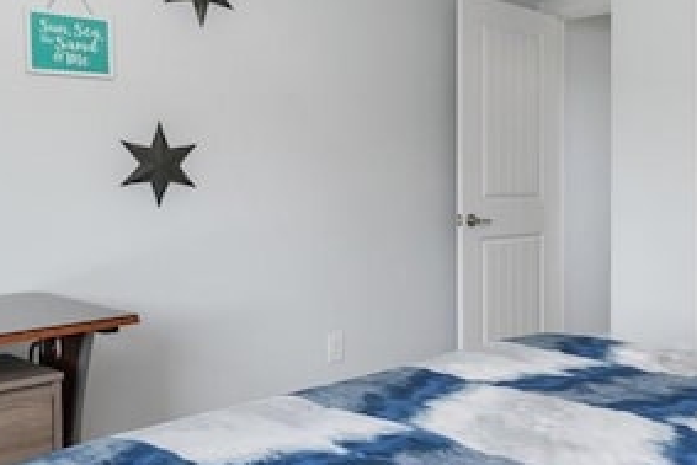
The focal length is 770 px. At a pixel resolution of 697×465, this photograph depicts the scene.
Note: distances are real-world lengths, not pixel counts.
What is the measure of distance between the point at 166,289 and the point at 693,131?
7.05 ft

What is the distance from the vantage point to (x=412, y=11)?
3808 millimetres

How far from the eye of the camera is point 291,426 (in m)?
1.46

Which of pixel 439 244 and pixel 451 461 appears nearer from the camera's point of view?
pixel 451 461

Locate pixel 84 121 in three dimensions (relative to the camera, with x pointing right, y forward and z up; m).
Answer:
(-0.88, 2.91, 0.39)

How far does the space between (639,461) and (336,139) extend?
257 centimetres

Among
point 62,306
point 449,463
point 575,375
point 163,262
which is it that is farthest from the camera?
point 163,262

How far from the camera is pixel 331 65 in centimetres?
353

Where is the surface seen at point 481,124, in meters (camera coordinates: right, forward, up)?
(0.67, 3.82, 0.55)

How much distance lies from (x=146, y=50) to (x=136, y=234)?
0.68m

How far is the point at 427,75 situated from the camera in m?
3.89

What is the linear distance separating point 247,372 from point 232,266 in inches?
17.4

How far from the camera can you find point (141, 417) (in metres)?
3.14

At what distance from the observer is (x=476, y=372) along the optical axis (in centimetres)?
176

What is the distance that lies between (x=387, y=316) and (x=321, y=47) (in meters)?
1.31

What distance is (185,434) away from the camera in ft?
4.75

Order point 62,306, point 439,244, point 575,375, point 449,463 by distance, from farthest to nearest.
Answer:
point 439,244
point 62,306
point 575,375
point 449,463

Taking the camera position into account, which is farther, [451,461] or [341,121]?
[341,121]

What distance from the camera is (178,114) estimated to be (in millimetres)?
3123

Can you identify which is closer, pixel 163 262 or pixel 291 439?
pixel 291 439

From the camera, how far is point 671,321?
10.1 feet

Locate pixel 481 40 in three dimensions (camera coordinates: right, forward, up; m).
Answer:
(0.67, 3.80, 0.97)

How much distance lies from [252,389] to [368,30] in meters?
1.68
